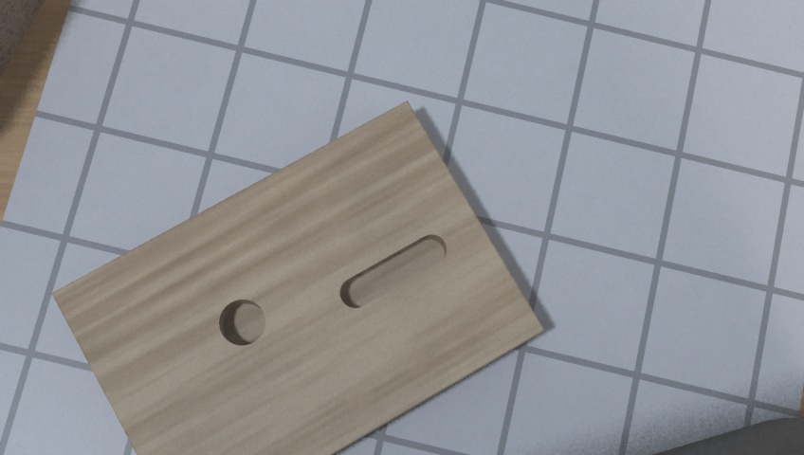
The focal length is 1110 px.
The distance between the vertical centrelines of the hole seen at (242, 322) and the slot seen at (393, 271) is 5.3 centimetres.
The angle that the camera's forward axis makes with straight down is 11 deg.
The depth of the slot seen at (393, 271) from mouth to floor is 0.9 centimetres.
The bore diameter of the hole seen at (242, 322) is 1.5 centimetres.
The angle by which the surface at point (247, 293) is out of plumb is 90 deg.
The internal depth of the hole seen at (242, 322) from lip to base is 1.2 centimetres.
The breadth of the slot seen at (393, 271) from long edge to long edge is 1.0 centimetres.
